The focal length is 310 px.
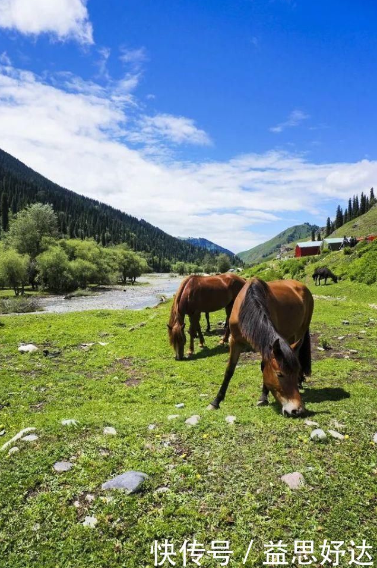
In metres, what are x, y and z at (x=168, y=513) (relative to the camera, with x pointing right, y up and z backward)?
(-0.22, -2.57, -3.45)

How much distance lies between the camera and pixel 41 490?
12.6 ft

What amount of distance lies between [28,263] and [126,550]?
66.0 m

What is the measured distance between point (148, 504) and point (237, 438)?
1750mm

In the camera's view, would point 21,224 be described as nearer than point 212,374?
No

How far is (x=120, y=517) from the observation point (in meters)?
3.41

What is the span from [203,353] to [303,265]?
33724 mm

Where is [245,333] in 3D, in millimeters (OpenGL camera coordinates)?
(1106, -962, -5958)

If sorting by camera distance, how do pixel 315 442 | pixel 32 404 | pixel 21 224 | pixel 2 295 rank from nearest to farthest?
pixel 315 442 < pixel 32 404 < pixel 2 295 < pixel 21 224

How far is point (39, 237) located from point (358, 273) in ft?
232

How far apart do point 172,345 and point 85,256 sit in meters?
71.2

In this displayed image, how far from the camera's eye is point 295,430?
16.0ft

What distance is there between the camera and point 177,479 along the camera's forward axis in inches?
155

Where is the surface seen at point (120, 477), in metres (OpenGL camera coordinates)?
(-0.86, -2.47, -3.93)

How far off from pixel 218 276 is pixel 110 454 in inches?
352

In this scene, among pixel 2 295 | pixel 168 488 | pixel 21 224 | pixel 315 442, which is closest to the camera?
pixel 168 488

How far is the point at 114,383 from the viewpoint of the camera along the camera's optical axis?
8677 mm

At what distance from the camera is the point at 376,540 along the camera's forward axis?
3.04 meters

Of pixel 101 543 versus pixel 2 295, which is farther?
pixel 2 295

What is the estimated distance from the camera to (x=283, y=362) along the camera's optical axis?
203 inches

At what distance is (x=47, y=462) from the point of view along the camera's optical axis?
170 inches

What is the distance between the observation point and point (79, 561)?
2.96m

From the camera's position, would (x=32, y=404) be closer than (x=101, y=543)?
No
